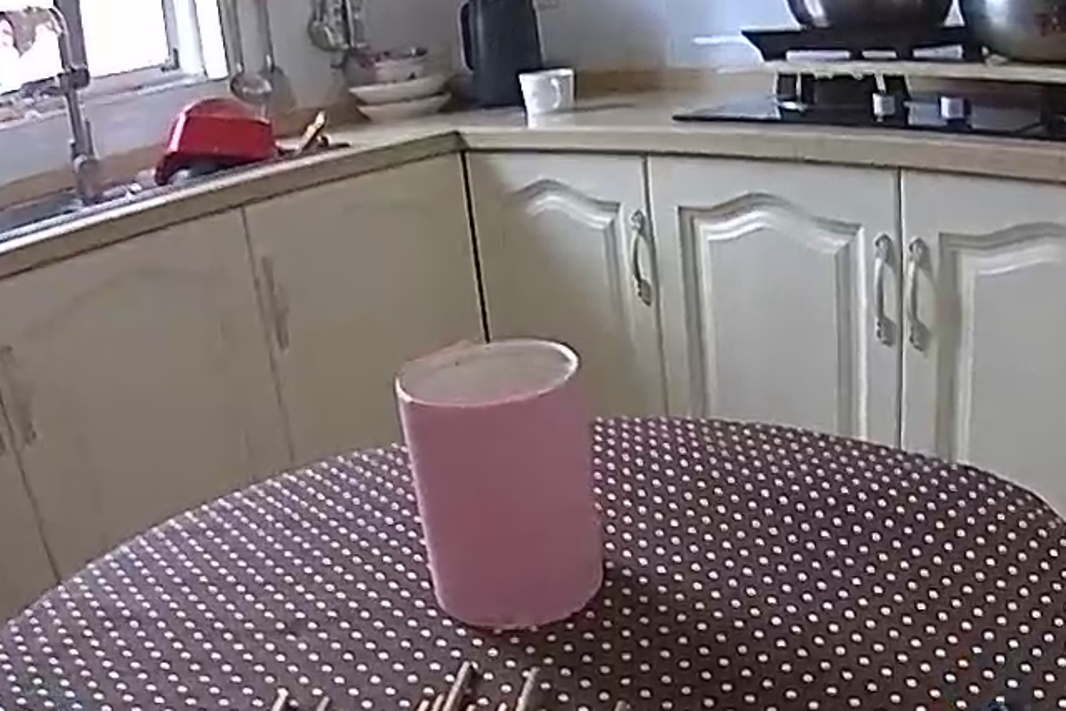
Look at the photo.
Prompt: Can I get the width of the pink cylindrical holder (centimetres)?
Response: 7.8

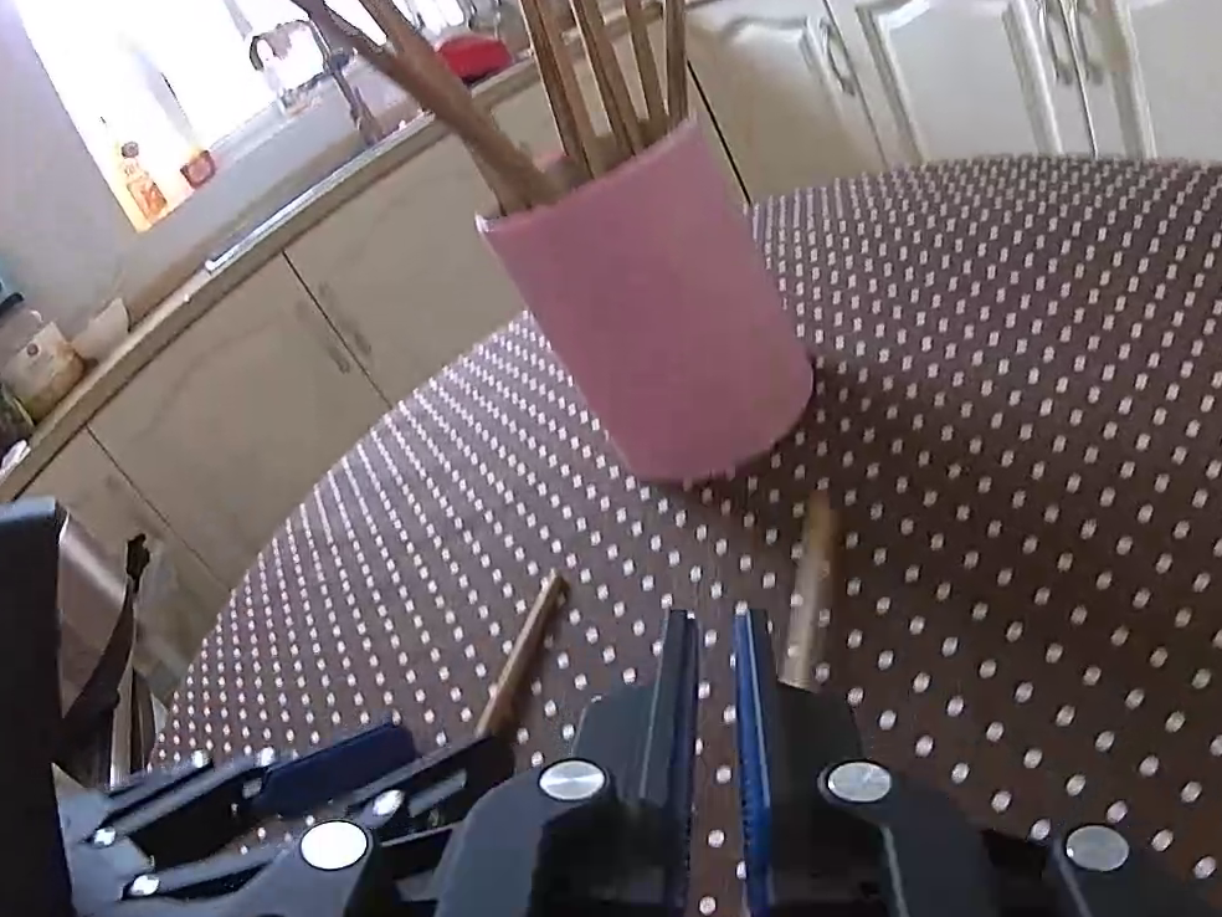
Prompt: Can I get the width of the pink cup (centimetres)?
Response: 7.4

